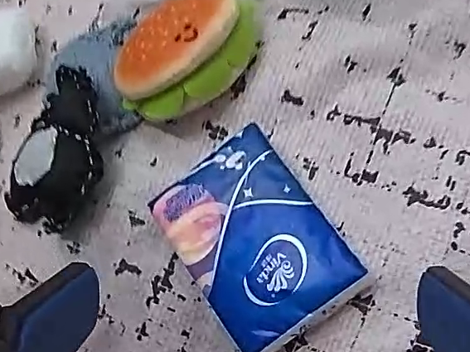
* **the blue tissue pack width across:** 4.8 centimeters
